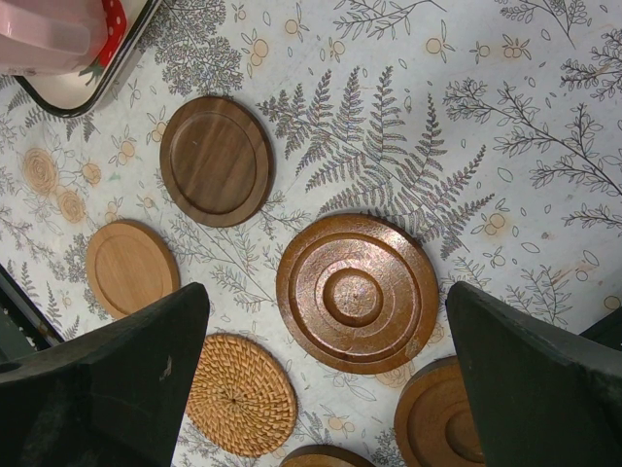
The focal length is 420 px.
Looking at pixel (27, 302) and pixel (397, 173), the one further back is pixel (27, 302).
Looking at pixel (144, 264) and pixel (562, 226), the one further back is pixel (144, 264).
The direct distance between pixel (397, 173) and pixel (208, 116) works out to 13 cm.
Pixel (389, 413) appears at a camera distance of 30 cm.
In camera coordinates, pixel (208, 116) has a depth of 29 cm.
